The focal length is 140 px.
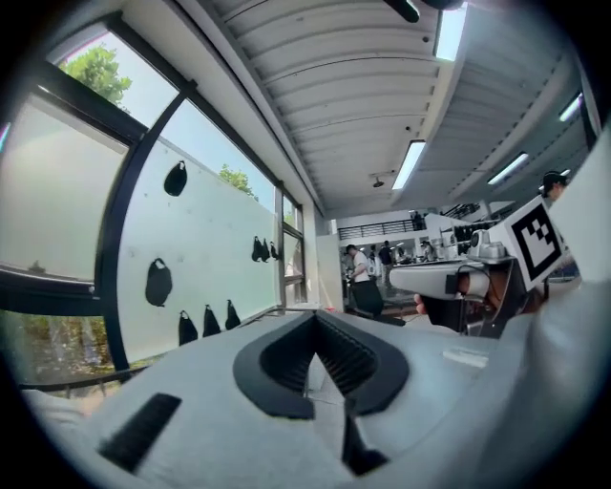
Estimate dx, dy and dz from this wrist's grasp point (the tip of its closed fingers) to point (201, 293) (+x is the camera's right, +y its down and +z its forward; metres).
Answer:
(-0.743, 0.300, 0.707)

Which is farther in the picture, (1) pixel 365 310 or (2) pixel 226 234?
(1) pixel 365 310

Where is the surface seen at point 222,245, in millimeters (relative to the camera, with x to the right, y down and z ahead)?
(-705, 33, 1064)

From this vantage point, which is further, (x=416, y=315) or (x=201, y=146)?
(x=416, y=315)

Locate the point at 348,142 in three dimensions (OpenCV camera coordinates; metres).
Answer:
(0.545, -1.394, 1.761)

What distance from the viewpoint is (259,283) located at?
1478mm

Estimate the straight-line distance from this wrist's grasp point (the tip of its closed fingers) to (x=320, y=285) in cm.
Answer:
259.0

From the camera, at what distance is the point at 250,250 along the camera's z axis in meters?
1.405

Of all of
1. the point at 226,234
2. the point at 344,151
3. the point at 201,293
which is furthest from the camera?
the point at 344,151

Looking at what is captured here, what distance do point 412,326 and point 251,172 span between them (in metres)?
3.425

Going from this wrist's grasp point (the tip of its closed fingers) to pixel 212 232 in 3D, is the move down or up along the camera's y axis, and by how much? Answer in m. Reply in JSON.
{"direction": "up", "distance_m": 0.124}

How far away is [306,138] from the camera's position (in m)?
1.666

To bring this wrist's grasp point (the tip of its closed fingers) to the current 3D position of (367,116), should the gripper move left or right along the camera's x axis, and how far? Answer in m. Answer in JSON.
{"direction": "right", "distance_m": 0.669}

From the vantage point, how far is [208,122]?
2.925ft

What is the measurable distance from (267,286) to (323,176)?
209.8cm

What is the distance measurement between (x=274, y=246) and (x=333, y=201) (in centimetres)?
228.4

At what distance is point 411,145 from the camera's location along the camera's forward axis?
4.345 ft

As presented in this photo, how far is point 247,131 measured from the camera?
118.0 cm

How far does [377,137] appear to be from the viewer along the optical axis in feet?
5.336

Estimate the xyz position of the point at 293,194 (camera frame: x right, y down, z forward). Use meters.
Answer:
(-0.300, -0.865, 2.542)

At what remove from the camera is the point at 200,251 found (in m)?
0.852

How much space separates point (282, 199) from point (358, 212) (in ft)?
7.825

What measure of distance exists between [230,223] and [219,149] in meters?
0.692

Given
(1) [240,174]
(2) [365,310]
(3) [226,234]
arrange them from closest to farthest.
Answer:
(3) [226,234]
(1) [240,174]
(2) [365,310]

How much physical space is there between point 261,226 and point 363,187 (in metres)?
2.409

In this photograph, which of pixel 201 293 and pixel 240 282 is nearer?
pixel 201 293

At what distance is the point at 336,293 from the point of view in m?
2.471
